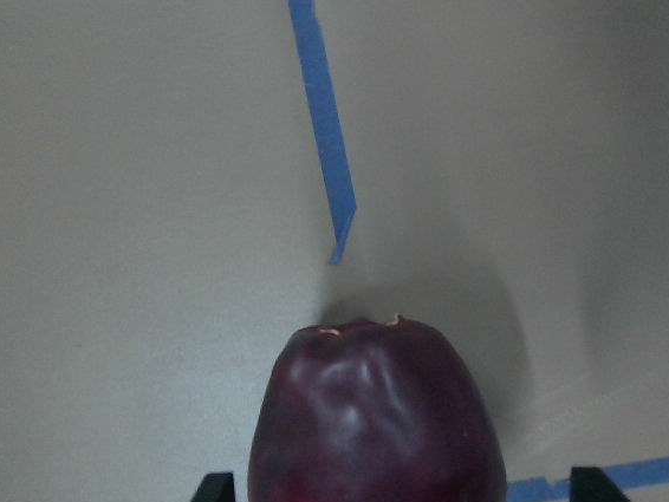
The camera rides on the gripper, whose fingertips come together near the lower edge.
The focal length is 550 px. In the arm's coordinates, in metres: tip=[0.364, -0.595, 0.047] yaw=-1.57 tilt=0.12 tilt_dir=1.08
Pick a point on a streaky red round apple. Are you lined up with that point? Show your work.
Streaky red round apple: at (375, 471)
Going straight down, the gripper lands at: (399, 484)
Offset right in the image: about -0.006 m
Offset up in the image: about 0.006 m
Image right, in the arm's axes = (cos(yaw), sin(yaw)) = (cos(-1.57), sin(-1.57)) = (0.001, -1.000)
Image up, in the arm's axes = (-sin(yaw), cos(yaw)) = (1.000, 0.001)
Move = offset right * image right + offset up * image up = -0.006 * (0.001, -1.000) + 0.006 * (1.000, 0.001) = (0.006, 0.006) m
Target = tip + move = (0.364, -0.595) + (0.006, 0.006) = (0.370, -0.589) m
Distance to move = sqrt(0.006^2 + 0.006^2) = 0.008 m
Lined up (within 0.02 m)? 0.008 < 0.02, so yes
